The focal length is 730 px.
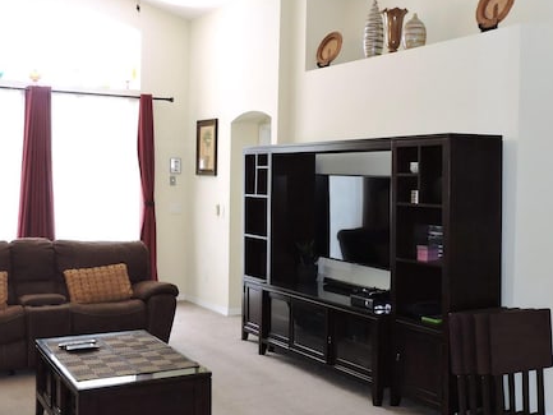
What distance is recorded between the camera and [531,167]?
4.52 meters

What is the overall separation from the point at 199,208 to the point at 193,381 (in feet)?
15.2

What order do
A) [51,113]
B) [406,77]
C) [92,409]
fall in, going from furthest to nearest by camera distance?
1. [51,113]
2. [406,77]
3. [92,409]

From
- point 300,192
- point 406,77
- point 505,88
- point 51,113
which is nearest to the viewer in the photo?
point 505,88

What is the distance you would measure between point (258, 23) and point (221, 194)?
1862 mm

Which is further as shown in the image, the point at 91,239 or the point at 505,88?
the point at 91,239

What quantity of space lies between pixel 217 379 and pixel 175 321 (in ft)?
6.83

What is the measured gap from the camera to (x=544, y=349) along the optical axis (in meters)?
4.35

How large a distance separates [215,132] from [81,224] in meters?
1.77

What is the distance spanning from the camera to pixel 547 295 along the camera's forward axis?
4.52 meters

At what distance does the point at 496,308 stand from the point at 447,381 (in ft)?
1.79

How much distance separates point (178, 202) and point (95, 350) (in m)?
4.27

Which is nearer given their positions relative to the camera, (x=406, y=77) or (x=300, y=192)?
(x=406, y=77)

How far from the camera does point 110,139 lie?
321 inches

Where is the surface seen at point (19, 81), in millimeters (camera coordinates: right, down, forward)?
(-2662, -1312, 7593)

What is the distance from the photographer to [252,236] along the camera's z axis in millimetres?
6604

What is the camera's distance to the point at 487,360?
428 centimetres

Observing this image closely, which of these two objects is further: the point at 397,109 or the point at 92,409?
the point at 397,109

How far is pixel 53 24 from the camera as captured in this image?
7.83m

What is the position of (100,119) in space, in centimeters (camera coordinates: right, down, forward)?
(-194, -97, 808)

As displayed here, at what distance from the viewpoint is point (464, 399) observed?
4.34m

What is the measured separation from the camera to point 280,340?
600cm

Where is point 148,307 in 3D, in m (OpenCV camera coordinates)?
(-1.06, 0.83, 6.12)
